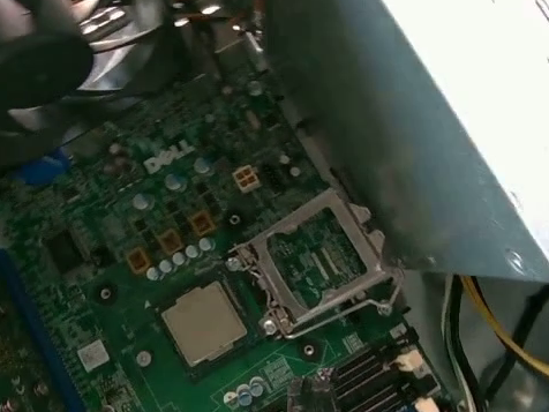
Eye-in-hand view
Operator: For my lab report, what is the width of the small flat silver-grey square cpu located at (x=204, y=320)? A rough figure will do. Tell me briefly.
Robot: The small flat silver-grey square cpu located at (x=204, y=320): about 3 centimeters.
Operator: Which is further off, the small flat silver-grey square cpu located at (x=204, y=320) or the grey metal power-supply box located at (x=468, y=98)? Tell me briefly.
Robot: The small flat silver-grey square cpu, by depth.
